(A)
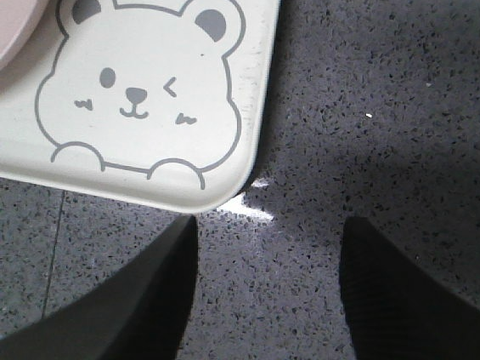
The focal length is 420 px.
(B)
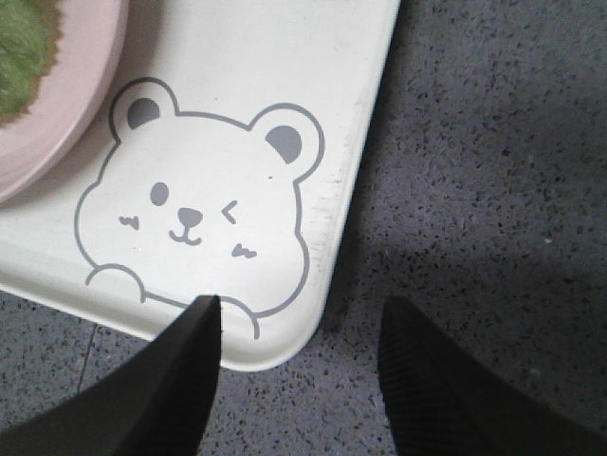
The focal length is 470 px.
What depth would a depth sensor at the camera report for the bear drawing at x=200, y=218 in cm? 20.1 cm
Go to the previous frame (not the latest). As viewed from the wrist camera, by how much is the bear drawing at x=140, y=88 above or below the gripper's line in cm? Up: 1.9 cm
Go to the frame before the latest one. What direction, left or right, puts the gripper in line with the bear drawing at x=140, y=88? Left
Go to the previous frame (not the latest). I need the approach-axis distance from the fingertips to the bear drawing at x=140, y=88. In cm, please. 11.1 cm
